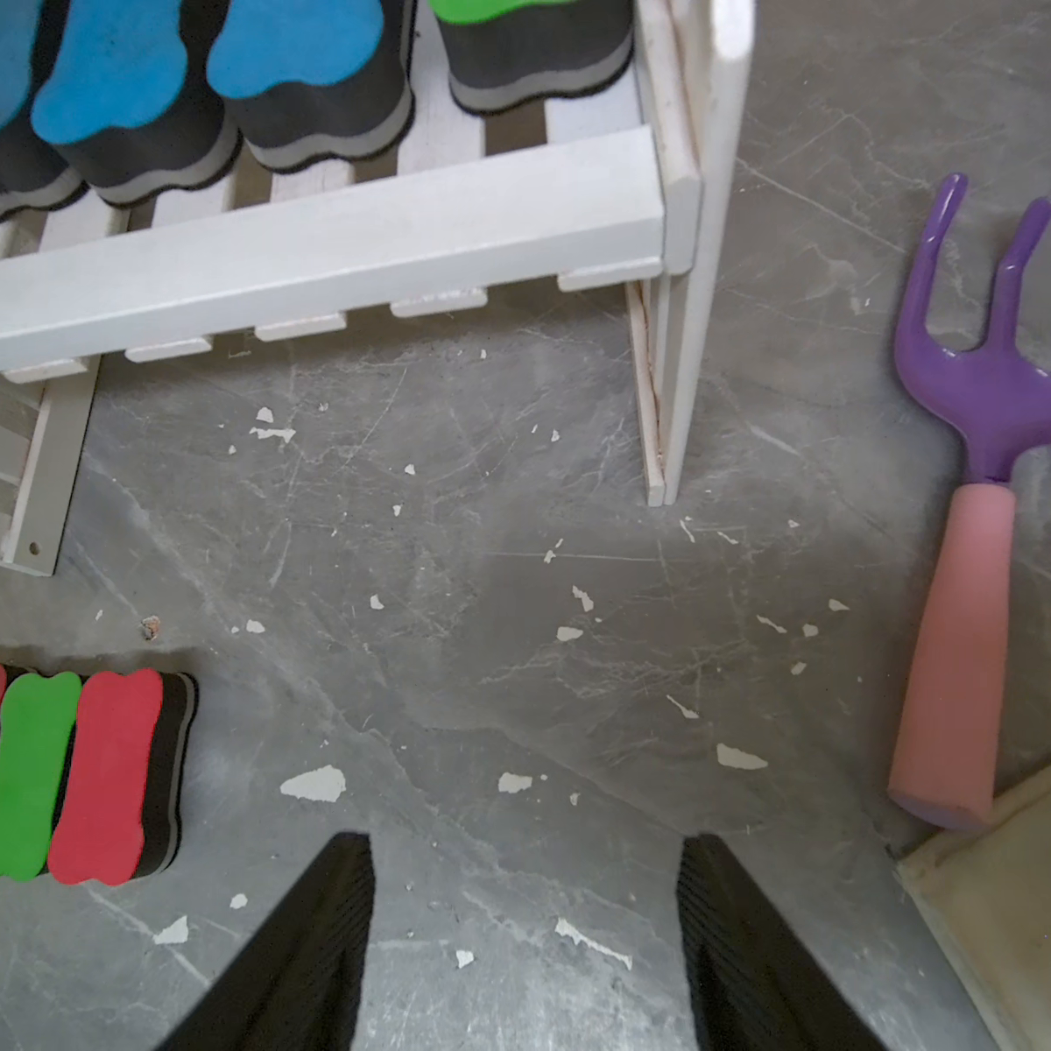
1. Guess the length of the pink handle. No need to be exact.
10 centimeters
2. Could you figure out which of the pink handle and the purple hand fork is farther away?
The purple hand fork
